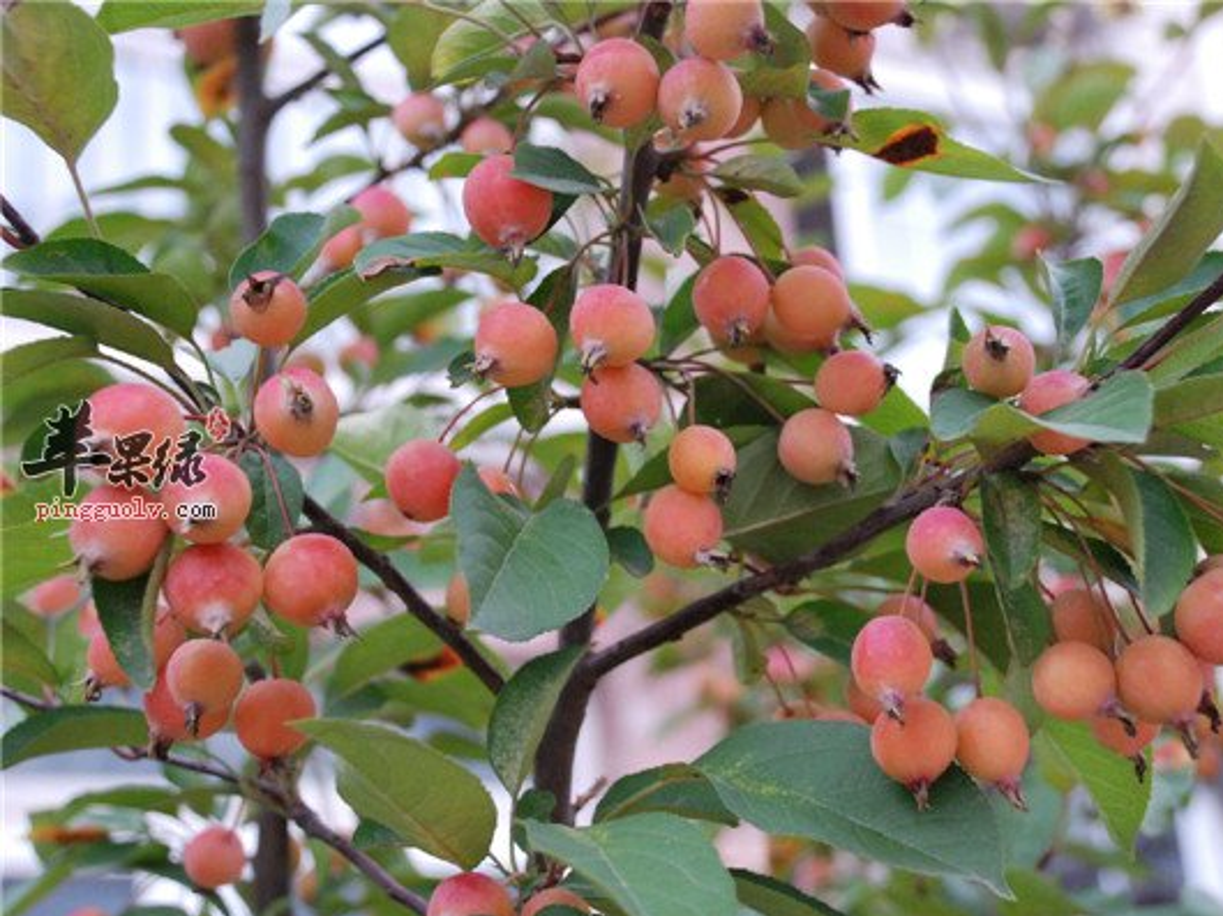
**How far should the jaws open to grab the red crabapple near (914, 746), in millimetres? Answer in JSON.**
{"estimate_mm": 21}

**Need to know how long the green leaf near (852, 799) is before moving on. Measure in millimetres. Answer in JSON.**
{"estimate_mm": 77}

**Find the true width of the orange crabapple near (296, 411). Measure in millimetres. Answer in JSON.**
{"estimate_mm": 21}

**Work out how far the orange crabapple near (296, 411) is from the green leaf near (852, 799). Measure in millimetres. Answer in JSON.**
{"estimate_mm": 171}

